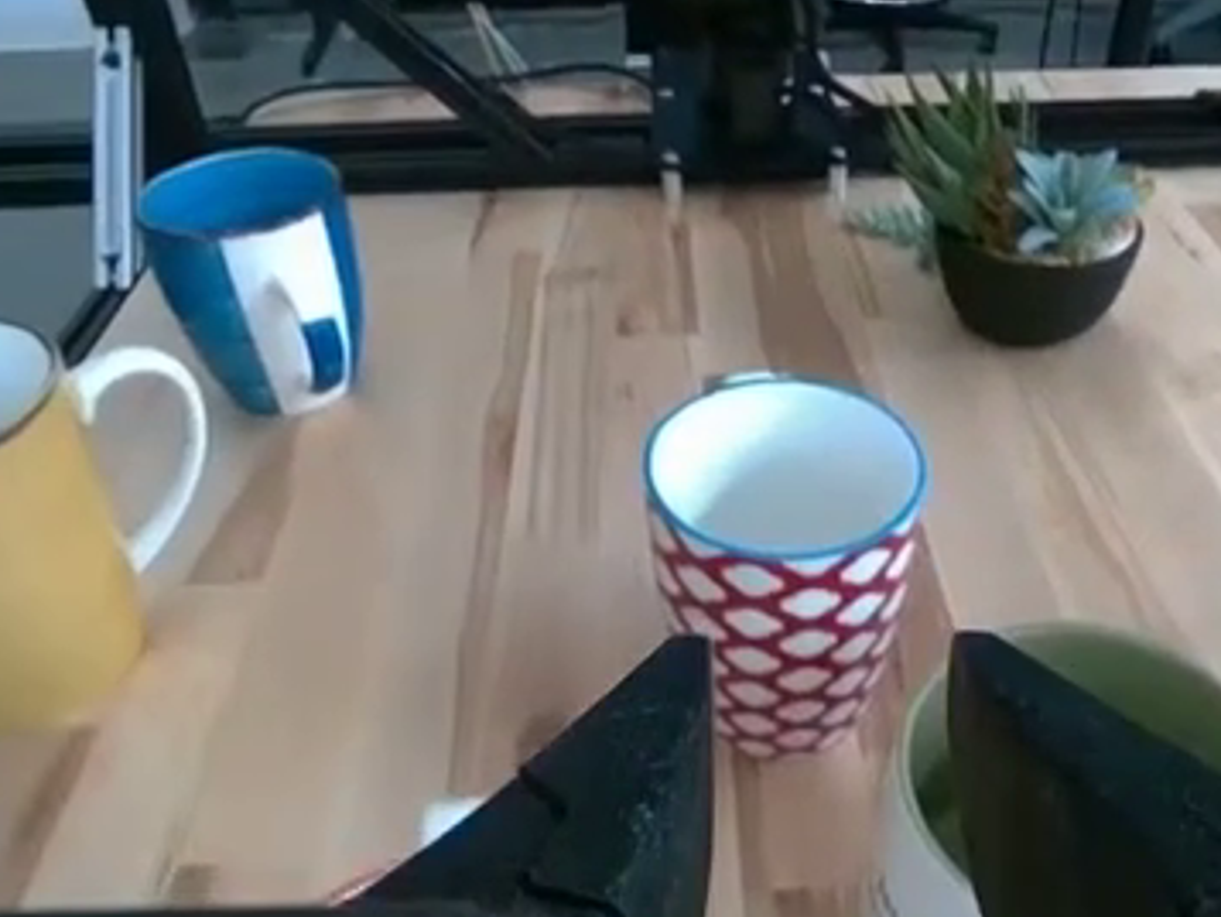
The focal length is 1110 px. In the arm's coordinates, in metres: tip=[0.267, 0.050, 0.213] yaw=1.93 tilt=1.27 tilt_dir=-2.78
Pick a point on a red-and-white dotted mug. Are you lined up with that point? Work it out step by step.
Red-and-white dotted mug: pixel (784, 559)
Going straight down, the gripper lands: below the image
Gap right in the image ≈ 0.001 m
Gap up in the image ≈ 0.150 m
Image right, in the arm's axes = (cos(yaw), sin(yaw)) = (cos(1.93), sin(1.93)) = (-0.352, 0.936)
Image up, in the arm's axes = (-sin(yaw), cos(yaw)) = (-0.936, -0.352)
Move = gap right × image right + gap up × image up = 0.001 × (-0.352, 0.936) + 0.150 × (-0.936, -0.352) = (-0.141, -0.052) m
Target = tip + move = (0.267, 0.050) + (-0.141, -0.052) = (0.126, -0.002) m
Distance to move = √((-0.141)² + (-0.052)²) = 0.150 m
Lined up (within 0.02 m)? 0.150 ≥ 0.02, so no
